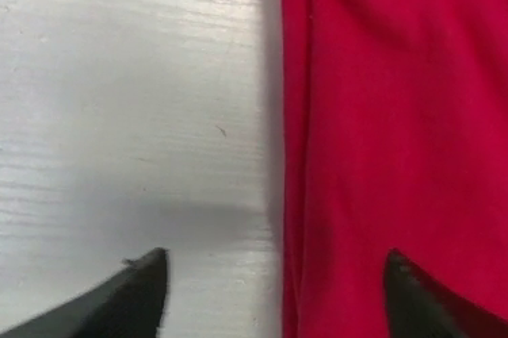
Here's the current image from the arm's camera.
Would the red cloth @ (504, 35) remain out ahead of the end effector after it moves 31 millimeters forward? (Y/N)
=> Y
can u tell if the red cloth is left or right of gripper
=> right
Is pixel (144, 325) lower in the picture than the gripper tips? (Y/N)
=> Y
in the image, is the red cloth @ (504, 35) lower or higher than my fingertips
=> higher
